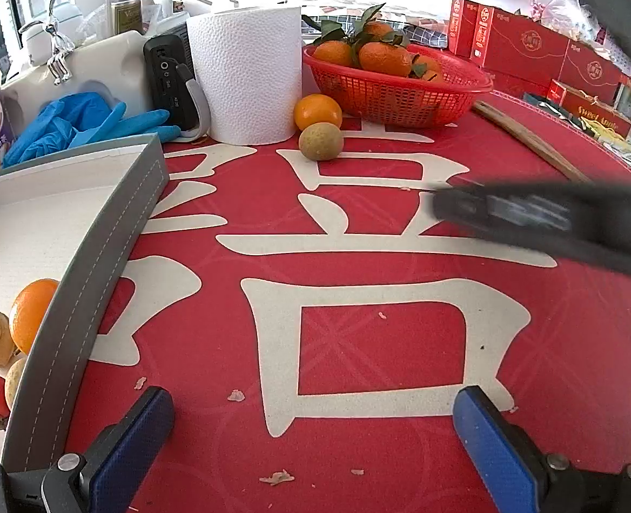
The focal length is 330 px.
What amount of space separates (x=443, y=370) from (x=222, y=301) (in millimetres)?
95

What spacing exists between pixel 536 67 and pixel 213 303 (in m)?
1.568

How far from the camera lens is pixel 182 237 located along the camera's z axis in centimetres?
16.4

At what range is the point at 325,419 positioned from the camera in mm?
104

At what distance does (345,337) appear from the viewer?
126 mm

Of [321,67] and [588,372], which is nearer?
[588,372]

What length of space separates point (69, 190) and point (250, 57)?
0.529 ft

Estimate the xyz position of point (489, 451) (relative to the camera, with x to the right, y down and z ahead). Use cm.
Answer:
(5.0, 5.4, 7.3)

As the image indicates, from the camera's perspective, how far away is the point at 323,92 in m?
0.250

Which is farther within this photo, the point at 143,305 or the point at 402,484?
the point at 143,305

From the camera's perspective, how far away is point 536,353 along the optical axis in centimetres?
11.9

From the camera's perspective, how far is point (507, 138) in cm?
26.2

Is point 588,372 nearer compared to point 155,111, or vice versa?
point 588,372

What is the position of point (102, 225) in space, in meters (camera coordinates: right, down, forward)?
(-0.094, -0.016, 0.126)

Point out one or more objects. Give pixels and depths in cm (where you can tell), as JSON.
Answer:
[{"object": "white floor", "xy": [43, 236], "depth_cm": 16.7}, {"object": "wooden stick", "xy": [531, 141], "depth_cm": 24.9}, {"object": "white paper towel roll", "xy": [248, 73], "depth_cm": 19.0}, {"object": "greenish-brown round fruit", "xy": [319, 142], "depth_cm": 19.8}, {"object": "red plastic mesh basket", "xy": [402, 95]}, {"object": "loose orange mandarin", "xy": [318, 112], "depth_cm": 21.3}]

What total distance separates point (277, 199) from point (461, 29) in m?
1.486

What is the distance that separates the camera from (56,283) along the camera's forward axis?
0.110m

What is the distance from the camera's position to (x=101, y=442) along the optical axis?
0.064 m
